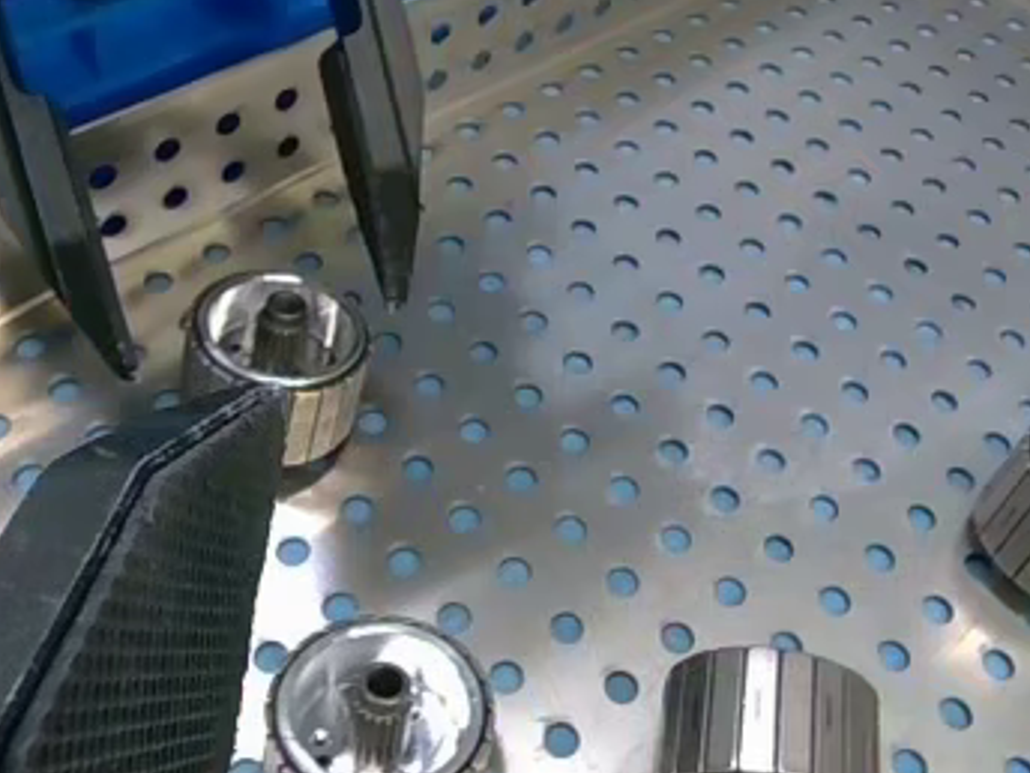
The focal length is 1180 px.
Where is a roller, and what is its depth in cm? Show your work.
Location: (765, 753)
Opposite edges: (657, 755), (878, 755)
Span in pixels = 878 - 657 = 221 px
Real span ≈ 3.4 cm
Depth = focal length * real span / span in pixels = 1180 * 3.4 / 221 = 18.2 cm
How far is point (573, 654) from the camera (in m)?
0.219
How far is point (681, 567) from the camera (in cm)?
23.4
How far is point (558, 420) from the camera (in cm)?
25.3
